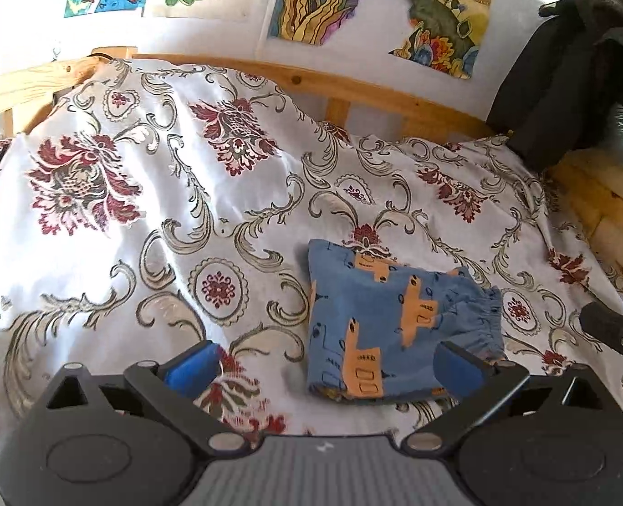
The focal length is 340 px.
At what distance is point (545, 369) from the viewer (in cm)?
30.5

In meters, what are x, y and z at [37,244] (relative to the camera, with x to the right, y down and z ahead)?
(-0.240, -0.009, 0.223)

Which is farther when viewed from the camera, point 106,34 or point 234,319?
point 106,34

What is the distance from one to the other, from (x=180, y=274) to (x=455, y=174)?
56.2 centimetres

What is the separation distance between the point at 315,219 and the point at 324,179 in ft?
0.300

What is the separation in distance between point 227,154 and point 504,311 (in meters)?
0.447

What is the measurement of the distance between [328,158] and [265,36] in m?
0.394

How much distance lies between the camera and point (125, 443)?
0.172 feet

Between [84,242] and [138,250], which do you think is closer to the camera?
[84,242]

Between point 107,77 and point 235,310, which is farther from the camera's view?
point 107,77

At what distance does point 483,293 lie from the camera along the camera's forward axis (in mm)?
348

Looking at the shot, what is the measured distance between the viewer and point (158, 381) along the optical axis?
0.082 m

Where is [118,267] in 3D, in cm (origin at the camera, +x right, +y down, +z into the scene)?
(-18.7, 1.2, 28.9)

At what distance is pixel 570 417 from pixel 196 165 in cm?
45.8

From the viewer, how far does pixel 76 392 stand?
7.6 centimetres

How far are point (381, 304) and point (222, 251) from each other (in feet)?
0.616

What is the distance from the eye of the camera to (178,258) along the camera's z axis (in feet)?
1.148

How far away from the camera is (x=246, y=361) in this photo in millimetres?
278

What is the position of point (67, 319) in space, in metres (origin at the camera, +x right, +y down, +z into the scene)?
(-0.202, 0.053, 0.222)

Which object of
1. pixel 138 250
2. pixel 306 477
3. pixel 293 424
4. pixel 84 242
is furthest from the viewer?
pixel 138 250

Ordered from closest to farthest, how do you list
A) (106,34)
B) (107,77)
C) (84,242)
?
(84,242), (107,77), (106,34)

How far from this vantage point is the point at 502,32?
2.210ft

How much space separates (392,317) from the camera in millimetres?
324
